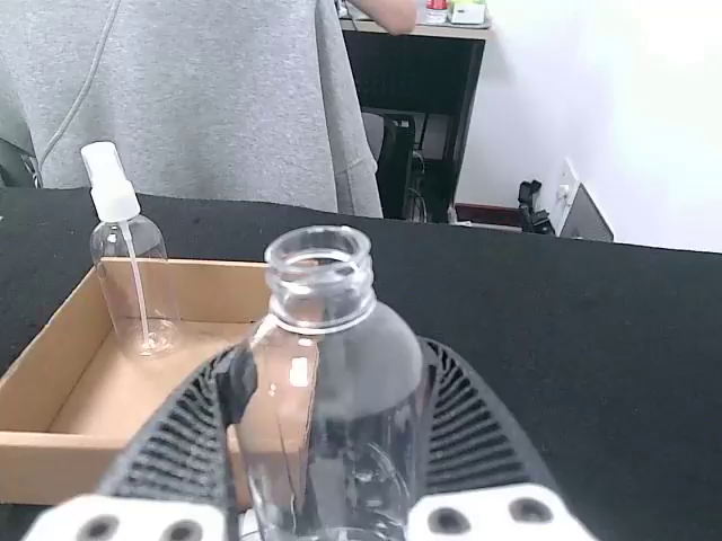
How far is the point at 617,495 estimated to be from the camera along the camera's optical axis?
10.71 inches

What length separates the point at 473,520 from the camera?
2.98 inches

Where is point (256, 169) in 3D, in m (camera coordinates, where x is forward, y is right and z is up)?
(0.633, -0.123, 0.118)

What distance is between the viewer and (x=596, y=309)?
1.286 ft

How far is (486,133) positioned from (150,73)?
1.329 meters

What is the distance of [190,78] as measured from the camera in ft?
1.872

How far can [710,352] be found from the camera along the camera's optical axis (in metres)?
0.359

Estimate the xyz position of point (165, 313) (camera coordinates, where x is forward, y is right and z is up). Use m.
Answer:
(0.340, -0.126, -0.033)

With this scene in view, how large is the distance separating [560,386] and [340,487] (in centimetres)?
26.3

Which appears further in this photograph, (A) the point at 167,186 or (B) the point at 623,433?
(A) the point at 167,186

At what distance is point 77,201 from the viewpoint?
1.655ft

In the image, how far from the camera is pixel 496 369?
340 mm

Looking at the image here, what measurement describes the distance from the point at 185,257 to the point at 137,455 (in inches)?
14.40

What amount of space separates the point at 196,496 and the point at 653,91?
3.925ft

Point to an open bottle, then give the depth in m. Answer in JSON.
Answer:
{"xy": [322, 298], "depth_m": 0.097}

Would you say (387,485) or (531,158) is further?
(531,158)

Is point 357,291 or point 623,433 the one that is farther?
point 623,433

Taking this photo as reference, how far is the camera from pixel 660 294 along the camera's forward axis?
40.8cm
